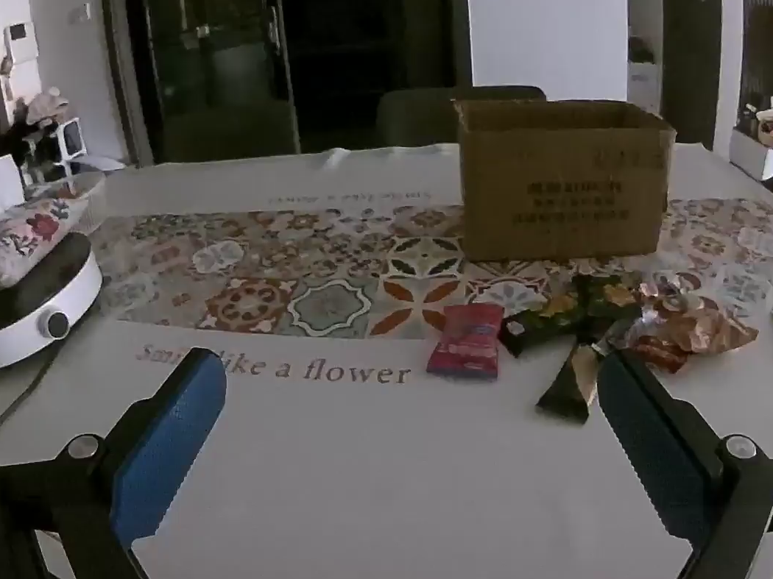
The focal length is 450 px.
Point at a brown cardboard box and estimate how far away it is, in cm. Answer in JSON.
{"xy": [557, 179], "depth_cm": 44.6}
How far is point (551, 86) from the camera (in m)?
1.565
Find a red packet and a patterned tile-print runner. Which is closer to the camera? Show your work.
Red packet: at (467, 349), depth ≈ 36.0 cm
Patterned tile-print runner: at (259, 273), depth ≈ 51.7 cm
Comparison: 36.0 < 51.7
Closer to the camera: red packet
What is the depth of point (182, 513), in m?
0.233
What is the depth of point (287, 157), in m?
0.943
